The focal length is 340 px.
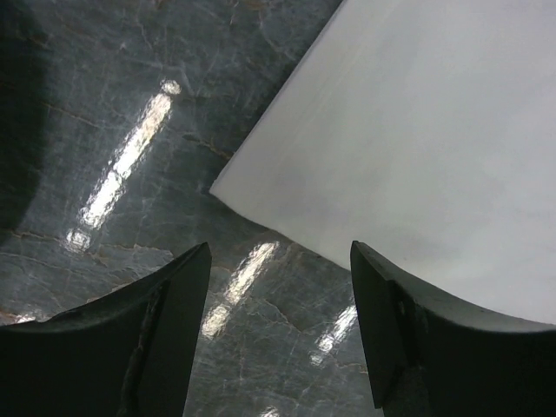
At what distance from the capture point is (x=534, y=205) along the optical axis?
0.210 m

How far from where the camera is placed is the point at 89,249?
0.165m

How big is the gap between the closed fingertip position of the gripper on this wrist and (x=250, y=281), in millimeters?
46

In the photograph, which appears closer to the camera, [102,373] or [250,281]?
[102,373]

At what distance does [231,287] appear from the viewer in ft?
0.610

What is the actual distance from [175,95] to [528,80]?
0.623 feet

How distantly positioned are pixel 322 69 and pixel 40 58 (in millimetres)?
122

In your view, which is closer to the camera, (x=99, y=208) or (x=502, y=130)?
(x=99, y=208)

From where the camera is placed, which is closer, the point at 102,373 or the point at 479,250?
the point at 102,373

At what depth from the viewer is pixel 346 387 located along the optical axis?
0.222 meters

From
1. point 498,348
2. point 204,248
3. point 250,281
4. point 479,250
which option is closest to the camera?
point 498,348

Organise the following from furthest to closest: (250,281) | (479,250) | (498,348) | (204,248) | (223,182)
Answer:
(479,250)
(250,281)
(223,182)
(204,248)
(498,348)

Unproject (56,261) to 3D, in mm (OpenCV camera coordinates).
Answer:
(-110, 25, 164)

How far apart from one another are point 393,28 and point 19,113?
17.4 centimetres

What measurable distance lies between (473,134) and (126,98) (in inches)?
7.11

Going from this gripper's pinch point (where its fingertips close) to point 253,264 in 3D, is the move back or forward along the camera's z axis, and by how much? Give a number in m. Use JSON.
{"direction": "forward", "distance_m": 0.036}

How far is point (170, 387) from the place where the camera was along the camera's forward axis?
0.322ft

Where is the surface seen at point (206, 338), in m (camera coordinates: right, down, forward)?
(-0.043, 0.072, 0.191)

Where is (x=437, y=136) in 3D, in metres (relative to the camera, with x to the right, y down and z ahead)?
(0.084, -0.040, 0.185)

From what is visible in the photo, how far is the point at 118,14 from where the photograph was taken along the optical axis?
142mm

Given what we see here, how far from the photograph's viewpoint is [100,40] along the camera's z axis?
0.469 ft

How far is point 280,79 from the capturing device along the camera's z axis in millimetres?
162

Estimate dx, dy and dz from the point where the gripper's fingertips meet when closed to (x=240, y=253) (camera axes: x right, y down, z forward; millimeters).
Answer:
(-21, 4, 33)

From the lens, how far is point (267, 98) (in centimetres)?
16.4

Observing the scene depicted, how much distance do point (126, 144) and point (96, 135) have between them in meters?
0.013

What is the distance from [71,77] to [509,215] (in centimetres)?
24.7

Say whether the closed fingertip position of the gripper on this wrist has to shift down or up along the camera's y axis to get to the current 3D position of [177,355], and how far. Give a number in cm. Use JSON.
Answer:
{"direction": "down", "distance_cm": 2.6}
